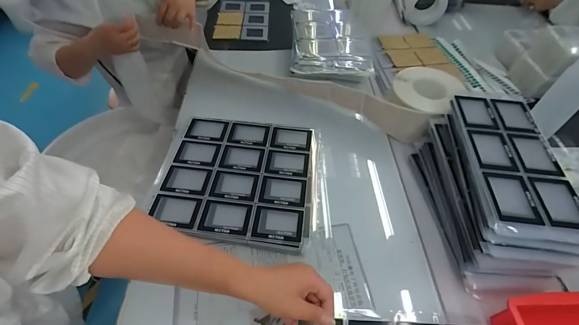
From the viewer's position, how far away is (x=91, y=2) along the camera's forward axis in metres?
0.761

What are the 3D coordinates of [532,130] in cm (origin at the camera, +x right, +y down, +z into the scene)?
(42.7, -5.7, 51.8)

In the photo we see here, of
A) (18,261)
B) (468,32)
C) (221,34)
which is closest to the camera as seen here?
(18,261)

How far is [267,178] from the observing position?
568 mm

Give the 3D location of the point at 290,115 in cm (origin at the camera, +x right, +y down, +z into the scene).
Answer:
(0.2, -12.6, 78.9)

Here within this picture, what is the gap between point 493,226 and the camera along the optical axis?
16.00 inches

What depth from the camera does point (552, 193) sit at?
17.00 inches

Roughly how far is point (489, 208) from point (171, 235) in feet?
1.443

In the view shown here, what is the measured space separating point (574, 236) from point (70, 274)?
24.03 inches

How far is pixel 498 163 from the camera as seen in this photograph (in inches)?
18.19

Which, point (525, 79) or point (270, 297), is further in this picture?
point (525, 79)

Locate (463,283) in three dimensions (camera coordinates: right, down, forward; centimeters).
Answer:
(28.9, 20.1, 48.8)

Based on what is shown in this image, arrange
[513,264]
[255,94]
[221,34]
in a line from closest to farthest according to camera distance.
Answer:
1. [513,264]
2. [255,94]
3. [221,34]

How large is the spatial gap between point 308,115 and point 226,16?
0.496 meters

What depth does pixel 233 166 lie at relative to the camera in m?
0.582

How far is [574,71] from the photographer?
1.851 ft

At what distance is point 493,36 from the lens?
118.3 cm

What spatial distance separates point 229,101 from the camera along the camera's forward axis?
0.855m

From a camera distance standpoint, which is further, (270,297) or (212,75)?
(212,75)

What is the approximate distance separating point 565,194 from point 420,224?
22.1cm

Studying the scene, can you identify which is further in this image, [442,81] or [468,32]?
[468,32]

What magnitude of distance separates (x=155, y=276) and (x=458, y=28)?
4.231ft

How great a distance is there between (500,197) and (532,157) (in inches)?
4.31
